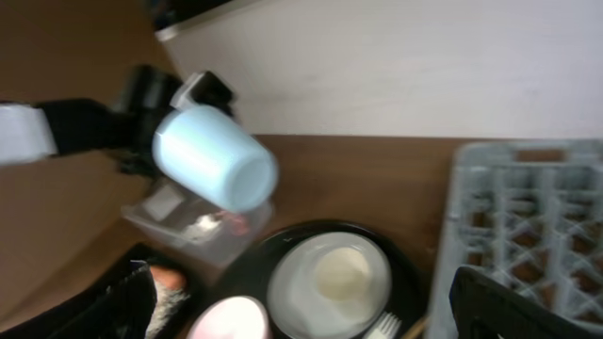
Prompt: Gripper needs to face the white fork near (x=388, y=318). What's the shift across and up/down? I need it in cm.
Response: Right by 11.6 cm and down by 27.2 cm.

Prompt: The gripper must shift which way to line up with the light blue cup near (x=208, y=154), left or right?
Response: Left.

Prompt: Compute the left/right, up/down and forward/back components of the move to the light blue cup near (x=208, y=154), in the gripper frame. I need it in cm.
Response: Left by 7.5 cm, down by 2.2 cm and forward by 16.0 cm.

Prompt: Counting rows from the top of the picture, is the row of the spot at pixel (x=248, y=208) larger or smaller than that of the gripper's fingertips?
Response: Smaller.

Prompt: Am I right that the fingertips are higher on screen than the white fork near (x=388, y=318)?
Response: Yes.

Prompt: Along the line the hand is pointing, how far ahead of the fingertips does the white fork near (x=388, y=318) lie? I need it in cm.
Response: 20.9 cm.

